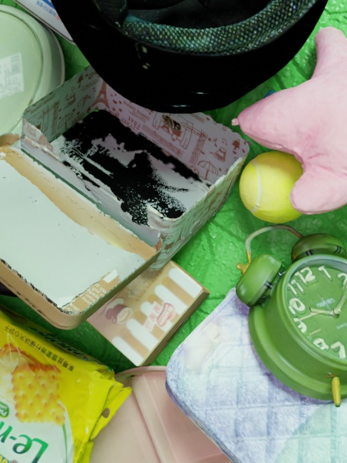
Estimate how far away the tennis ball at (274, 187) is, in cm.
63.1
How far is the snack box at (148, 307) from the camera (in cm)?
67.5
